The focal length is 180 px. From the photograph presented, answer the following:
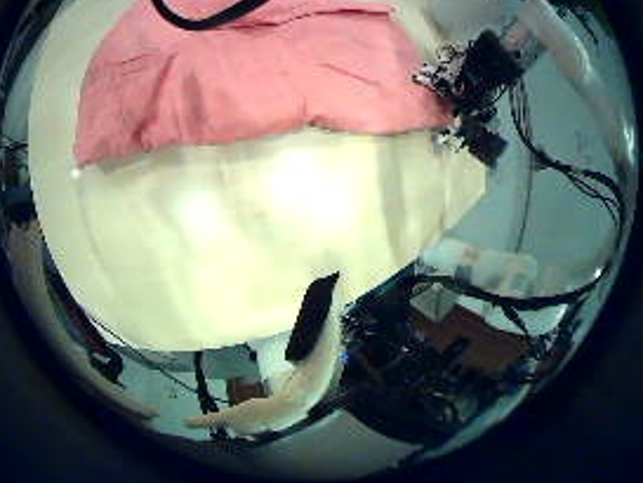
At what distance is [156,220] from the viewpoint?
0.586 ft

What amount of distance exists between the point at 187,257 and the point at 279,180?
0.166m

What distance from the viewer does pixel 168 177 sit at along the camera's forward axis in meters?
0.162

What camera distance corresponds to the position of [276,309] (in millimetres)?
311

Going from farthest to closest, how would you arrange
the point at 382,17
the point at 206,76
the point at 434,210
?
the point at 434,210
the point at 382,17
the point at 206,76

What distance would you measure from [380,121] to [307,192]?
15.5cm

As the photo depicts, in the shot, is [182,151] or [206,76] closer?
[206,76]

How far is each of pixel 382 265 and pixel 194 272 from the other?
0.324 meters

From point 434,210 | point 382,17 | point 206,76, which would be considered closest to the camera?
point 206,76

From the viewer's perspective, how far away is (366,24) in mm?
140

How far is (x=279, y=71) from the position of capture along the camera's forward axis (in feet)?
0.415

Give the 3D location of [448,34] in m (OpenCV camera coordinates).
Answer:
(0.396, -0.505, 0.190)

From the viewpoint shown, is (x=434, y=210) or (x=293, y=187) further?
(x=434, y=210)

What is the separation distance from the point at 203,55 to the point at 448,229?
629 mm

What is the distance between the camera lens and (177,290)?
232 millimetres

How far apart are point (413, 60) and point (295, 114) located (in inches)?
12.41

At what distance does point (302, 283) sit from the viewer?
30.6 cm

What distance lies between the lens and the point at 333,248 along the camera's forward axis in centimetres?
29.9

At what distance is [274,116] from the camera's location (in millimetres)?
141

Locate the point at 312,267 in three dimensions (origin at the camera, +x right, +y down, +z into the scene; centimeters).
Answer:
(-1.4, 4.1, 29.8)

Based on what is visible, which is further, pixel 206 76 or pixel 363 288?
pixel 363 288

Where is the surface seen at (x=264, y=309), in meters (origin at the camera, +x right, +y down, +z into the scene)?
(-0.088, 0.119, 0.302)

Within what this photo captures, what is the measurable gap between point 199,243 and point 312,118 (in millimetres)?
214
